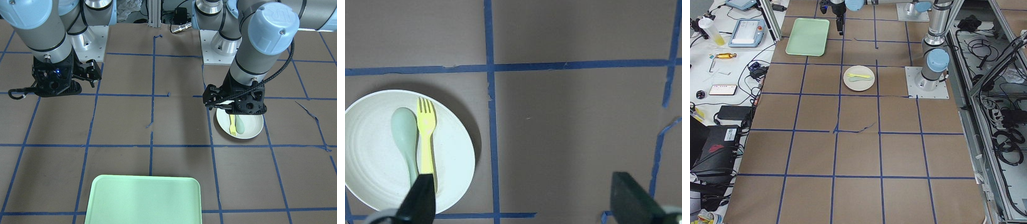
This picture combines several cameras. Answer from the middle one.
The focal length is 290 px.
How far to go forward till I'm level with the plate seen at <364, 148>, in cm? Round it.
26 cm from the fingertips.
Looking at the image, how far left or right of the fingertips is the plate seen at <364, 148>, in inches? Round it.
I'd say 9 in to the left.
